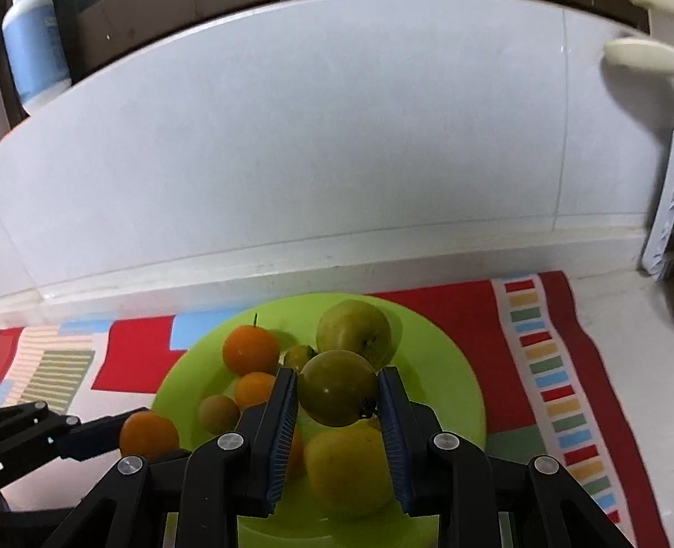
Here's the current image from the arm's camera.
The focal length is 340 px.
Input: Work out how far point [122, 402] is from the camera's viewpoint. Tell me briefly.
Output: Close to 9.2 inches.
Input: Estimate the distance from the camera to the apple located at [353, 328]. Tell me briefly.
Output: Looks like 8.2 inches.
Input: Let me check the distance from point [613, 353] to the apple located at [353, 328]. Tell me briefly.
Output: ~8.3 inches
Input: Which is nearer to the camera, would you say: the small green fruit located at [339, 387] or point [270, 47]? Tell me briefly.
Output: Going with the small green fruit located at [339, 387].
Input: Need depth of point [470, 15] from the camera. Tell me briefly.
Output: 6.7 inches or so.
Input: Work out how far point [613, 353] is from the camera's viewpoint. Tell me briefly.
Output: 7.8 inches from the camera.
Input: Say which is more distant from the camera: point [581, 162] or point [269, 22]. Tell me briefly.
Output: Point [581, 162] lies farther out.
